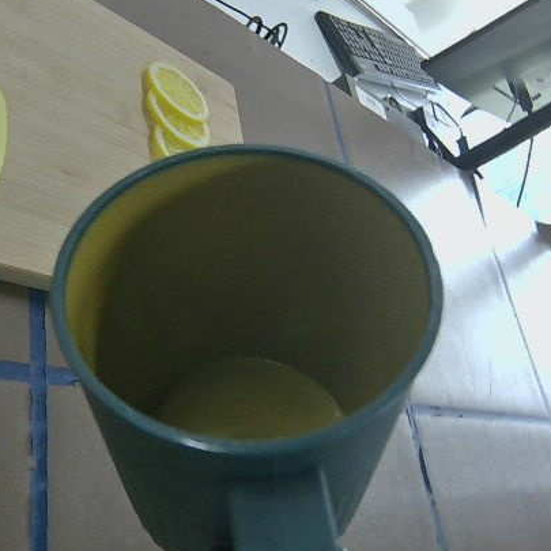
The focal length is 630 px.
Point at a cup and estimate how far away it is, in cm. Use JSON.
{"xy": [253, 429], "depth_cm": 18.2}
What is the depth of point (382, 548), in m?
0.486
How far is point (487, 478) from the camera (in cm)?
66.4
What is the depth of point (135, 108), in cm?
46.0
